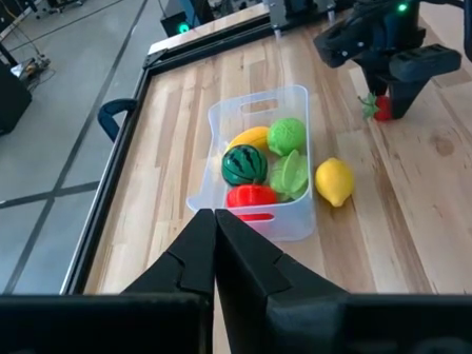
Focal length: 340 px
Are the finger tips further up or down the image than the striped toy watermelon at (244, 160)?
down
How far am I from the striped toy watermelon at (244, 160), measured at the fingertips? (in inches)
13.0
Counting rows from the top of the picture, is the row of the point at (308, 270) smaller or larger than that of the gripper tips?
larger
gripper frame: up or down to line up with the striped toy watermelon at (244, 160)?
down
